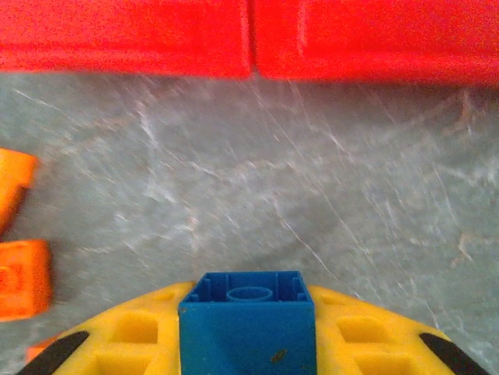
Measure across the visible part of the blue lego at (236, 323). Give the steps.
Physical size ≈ 2.9 cm
Edges: (179, 325), (314, 322)
Apparent size = √((314 - 179)² + (325 - 322)²) = 135 px
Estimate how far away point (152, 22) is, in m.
0.102
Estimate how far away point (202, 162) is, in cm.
13.5
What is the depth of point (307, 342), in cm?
6.2
